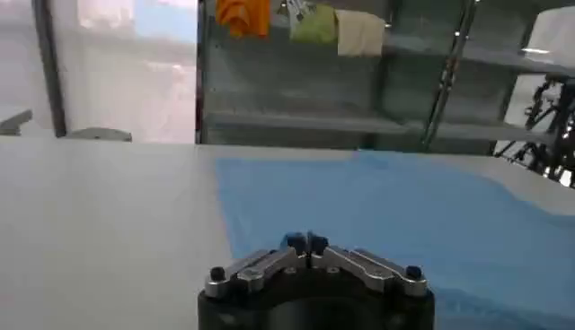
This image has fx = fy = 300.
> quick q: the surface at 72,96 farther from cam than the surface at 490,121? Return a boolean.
False
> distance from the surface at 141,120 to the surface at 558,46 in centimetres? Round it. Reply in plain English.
roughly 258 cm
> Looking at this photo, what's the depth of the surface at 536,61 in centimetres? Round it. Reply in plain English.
It's about 139 cm away.
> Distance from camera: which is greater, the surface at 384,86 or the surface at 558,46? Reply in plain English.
The surface at 558,46, by depth.
